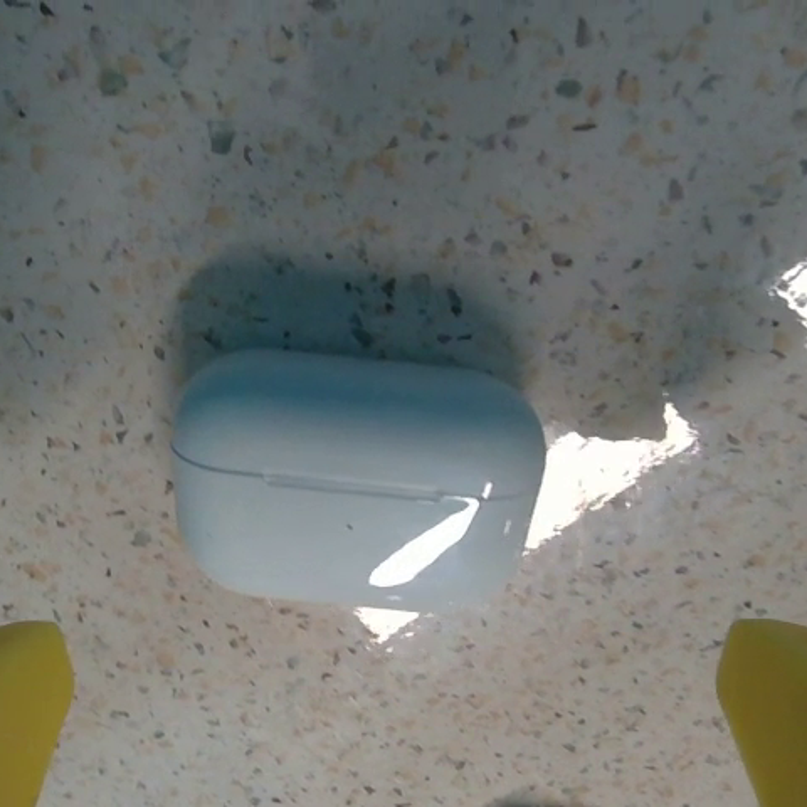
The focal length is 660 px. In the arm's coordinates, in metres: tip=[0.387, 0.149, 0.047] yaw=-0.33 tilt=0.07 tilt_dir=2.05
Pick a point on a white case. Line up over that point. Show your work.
White case: pixel (355, 479)
Going straight down, the gripper lands at: (396, 578)
Error right in the picture ≈ -0.006 m
Error up in the picture ≈ 0.019 m
Picture right, in the arm's axes = (cos(yaw), sin(yaw)) = (cos(-0.33), sin(-0.33)) = (0.946, -0.324)
Picture up, in the arm's axes = (-sin(yaw), cos(yaw)) = (0.324, 0.946)
Move = error right × picture right + error up × picture up = -0.006 × (0.946, -0.324) + 0.019 × (0.324, 0.946) = (0.000, 0.020) m
Goal = tip + move = (0.387, 0.149) + (0.000, 0.020) = (0.387, 0.169) m
Distance to move = √(0.000² + 0.020²) = 0.02000 m
Lined up already (within 0.02 m)? 0.02000 ≥ 0.02, so no
